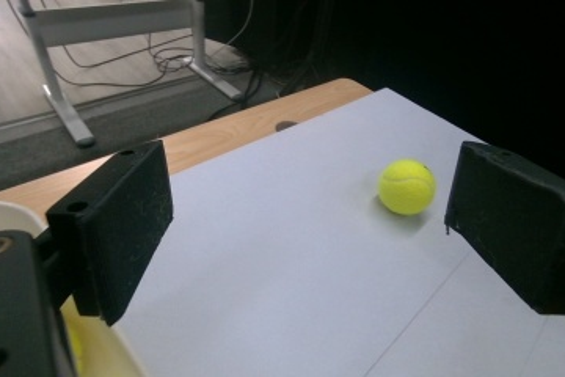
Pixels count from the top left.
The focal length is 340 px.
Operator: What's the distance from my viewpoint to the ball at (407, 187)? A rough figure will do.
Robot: approximately 38 cm
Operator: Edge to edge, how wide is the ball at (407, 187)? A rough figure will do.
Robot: approximately 6 cm
